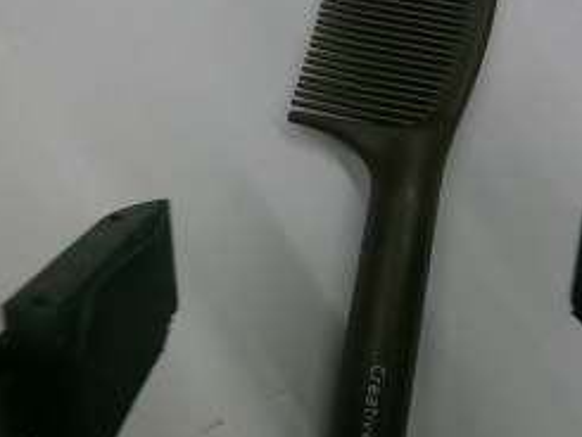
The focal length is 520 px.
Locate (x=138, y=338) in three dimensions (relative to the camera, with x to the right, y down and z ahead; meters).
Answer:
(-0.023, 0.018, 0.082)

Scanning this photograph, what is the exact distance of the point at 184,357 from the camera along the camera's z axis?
14.3 cm

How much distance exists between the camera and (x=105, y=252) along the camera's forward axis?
76 mm

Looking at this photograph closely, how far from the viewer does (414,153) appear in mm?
137

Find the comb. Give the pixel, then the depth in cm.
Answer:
(400, 150), 13.8 cm

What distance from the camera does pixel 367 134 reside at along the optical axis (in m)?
0.14

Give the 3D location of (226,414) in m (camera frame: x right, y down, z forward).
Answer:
(-0.017, 0.052, 0.141)

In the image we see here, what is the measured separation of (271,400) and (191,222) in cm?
5.3

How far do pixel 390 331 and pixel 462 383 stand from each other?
0.03m

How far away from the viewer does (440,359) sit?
14.3 centimetres

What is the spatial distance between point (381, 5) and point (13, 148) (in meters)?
0.11

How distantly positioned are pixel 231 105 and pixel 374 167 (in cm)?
4.6

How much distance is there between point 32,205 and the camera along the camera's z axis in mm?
148

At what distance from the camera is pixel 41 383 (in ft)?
0.21

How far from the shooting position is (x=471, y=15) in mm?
149
